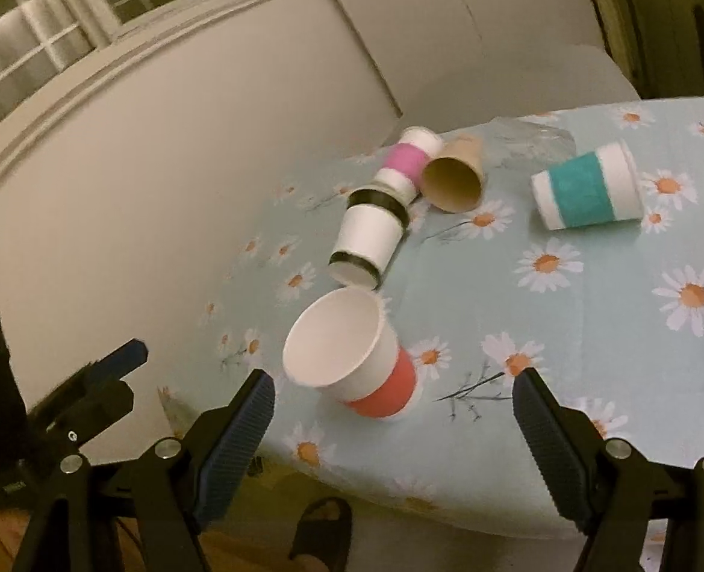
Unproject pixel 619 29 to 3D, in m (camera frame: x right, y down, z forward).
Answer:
(0.863, -0.864, 0.758)

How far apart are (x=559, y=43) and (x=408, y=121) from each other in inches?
36.79

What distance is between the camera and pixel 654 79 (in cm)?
66.6

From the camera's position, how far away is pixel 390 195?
1.241 ft

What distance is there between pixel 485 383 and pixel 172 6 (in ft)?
3.898

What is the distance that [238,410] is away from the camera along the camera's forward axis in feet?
0.306

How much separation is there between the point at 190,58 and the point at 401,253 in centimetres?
91.4

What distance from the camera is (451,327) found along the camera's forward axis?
0.300m

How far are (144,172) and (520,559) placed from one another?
3.617 feet

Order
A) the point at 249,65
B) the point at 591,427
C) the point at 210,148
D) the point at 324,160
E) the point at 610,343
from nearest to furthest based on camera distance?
the point at 591,427 < the point at 610,343 < the point at 210,148 < the point at 249,65 < the point at 324,160

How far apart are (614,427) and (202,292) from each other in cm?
92.0

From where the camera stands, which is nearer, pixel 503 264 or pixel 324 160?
pixel 503 264

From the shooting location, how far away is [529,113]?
1.799 ft

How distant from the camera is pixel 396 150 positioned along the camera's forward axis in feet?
1.442

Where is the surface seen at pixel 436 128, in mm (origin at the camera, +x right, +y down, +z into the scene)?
(165, -319, 687)

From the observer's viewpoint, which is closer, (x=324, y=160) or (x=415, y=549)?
(x=415, y=549)

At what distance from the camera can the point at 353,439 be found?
27.8cm

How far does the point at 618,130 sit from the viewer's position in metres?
0.335

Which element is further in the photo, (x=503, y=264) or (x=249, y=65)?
(x=249, y=65)

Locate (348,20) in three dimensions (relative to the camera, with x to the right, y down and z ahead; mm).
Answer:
(-48, -1219, 1390)

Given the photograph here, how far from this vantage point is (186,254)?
2.871 ft

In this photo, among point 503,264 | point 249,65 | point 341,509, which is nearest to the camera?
point 503,264

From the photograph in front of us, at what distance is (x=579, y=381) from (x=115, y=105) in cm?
100.9
